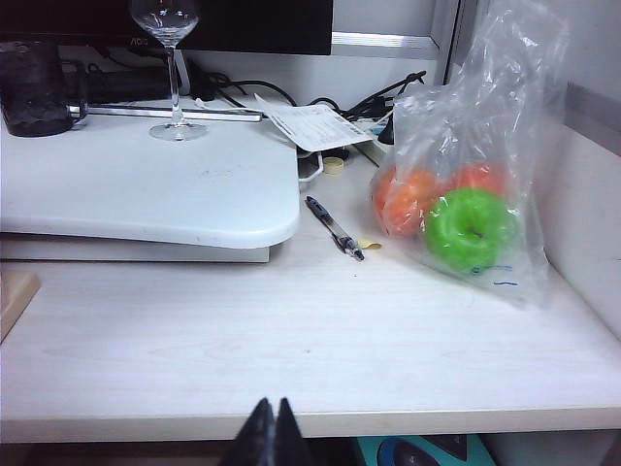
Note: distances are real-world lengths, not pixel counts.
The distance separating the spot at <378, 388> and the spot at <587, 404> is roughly 14.2 cm.
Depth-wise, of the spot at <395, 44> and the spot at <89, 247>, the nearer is the spot at <89, 247>.
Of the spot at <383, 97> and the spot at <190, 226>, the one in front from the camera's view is the spot at <190, 226>.
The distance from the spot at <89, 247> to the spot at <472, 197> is 35.0 cm.
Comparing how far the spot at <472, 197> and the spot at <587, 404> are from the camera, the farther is the spot at <472, 197>.
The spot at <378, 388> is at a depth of 30.3 cm.
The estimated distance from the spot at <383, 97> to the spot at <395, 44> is 8.9 cm.
